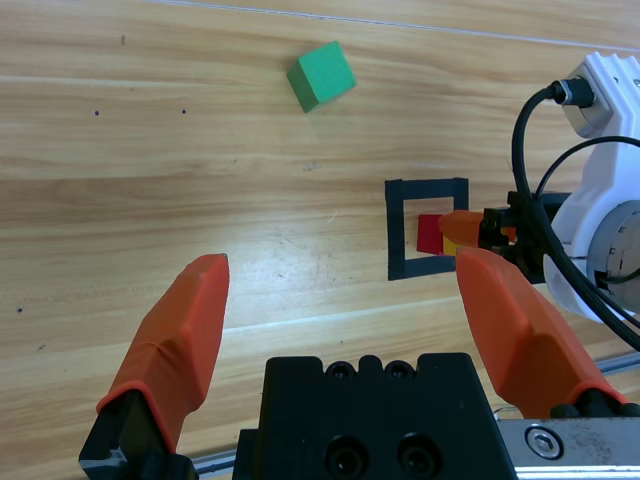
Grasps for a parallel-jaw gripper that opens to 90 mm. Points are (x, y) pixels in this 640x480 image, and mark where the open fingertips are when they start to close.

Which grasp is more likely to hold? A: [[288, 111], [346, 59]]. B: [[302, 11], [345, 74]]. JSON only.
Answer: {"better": "A", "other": "finger_hits_object"}

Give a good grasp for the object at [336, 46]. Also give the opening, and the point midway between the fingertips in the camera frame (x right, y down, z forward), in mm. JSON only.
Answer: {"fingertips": [[296, 50], [336, 114]], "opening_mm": 66, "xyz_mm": [-2, -146, 357]}

